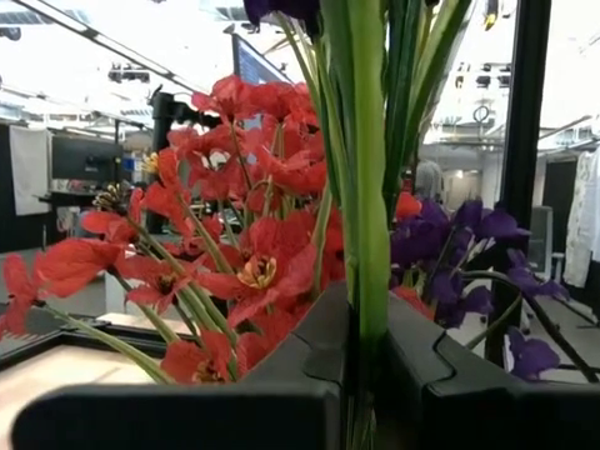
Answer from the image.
Judging by eye, the spot at pixel 471,98 is four hundred eighteen centimetres from the camera.
The z-distance from the camera to the spot at pixel 408,361 is six centimetres.
Between the spot at pixel 33,165 and the spot at pixel 409,368, the distance is six hundred thirteen centimetres.
